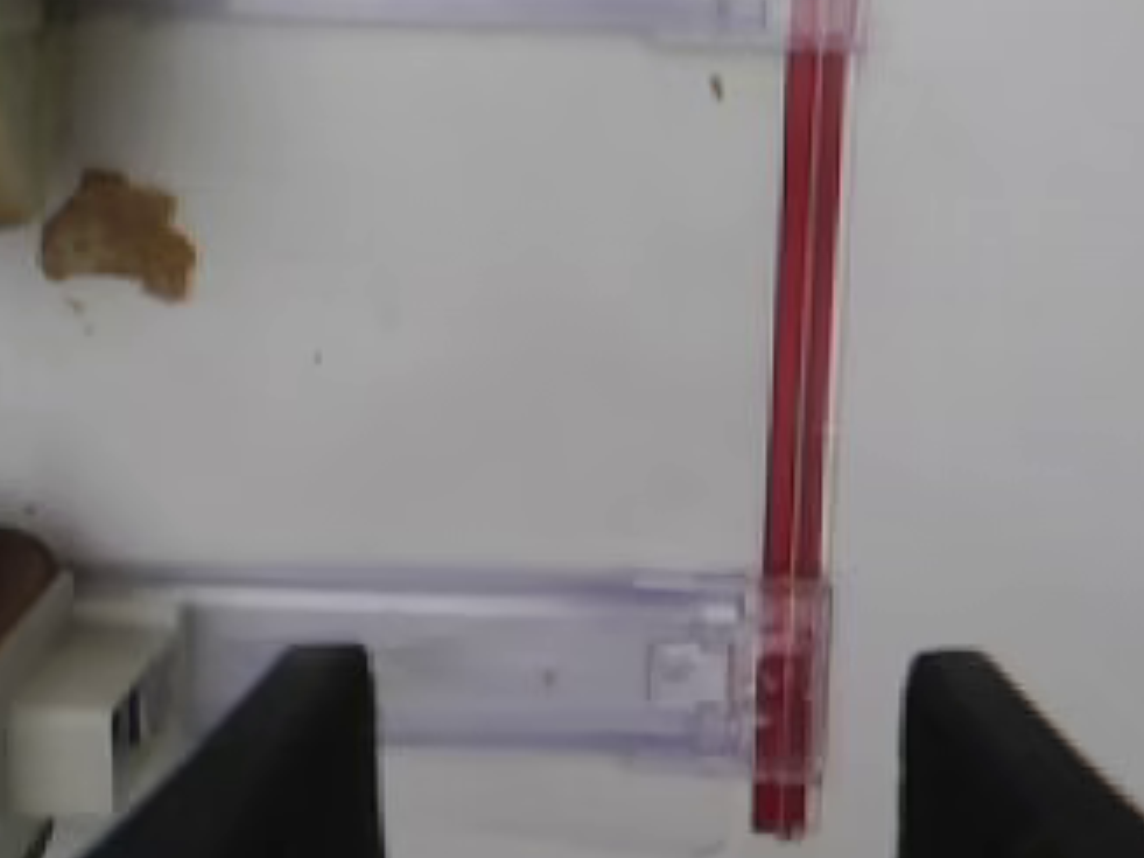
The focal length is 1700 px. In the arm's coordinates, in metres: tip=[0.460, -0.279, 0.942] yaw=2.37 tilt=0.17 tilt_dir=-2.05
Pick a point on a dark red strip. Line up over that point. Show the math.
Dark red strip: at (792, 663)
Going straight down, the gripper lands at: (687, 281)
Offset right in the picture ≈ 0.020 m
Offset up in the picture ≈ -0.071 m
Picture right, in the arm's axes = (cos(yaw), sin(yaw)) = (cos(2.37), sin(2.37)) = (-0.717, 0.697)
Picture up, in the arm's axes = (-sin(yaw), cos(yaw)) = (-0.697, -0.717)
Move = offset right * picture right + offset up * picture up = 0.020 * (-0.717, 0.697) + (-0.071) * (-0.697, -0.717) = (0.035, 0.065) m
Goal = tip + move = (0.460, -0.279) + (0.035, 0.065) = (0.495, -0.214) m
Length of the move = sqrt(0.035^2 + 0.065^2) = 0.074 m
Lined up before the move (within 0.02 m)? 0.074 >= 0.02, so no
